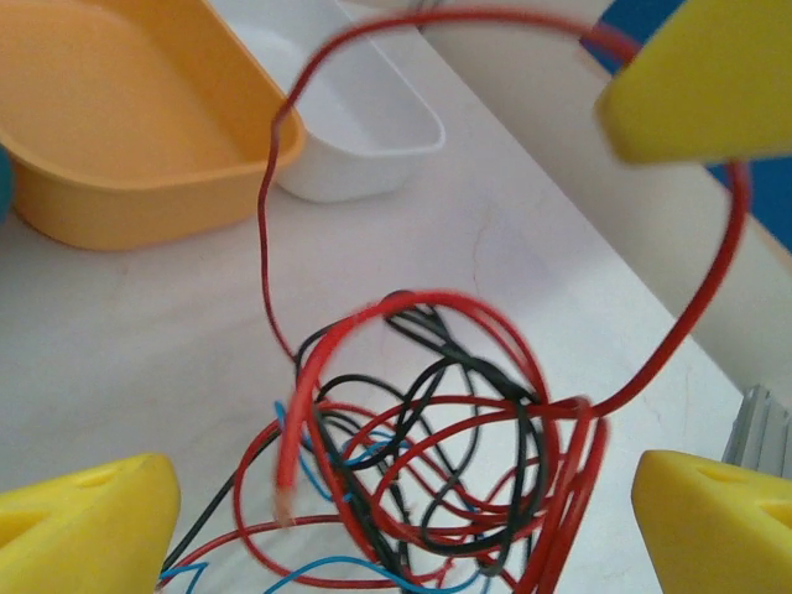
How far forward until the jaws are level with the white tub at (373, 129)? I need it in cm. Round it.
42
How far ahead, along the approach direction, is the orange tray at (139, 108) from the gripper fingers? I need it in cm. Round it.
28
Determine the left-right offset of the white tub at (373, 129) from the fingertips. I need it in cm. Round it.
3 left
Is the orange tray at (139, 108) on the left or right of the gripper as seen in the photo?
left
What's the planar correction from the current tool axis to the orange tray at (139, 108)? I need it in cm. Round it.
18 left; 4 up
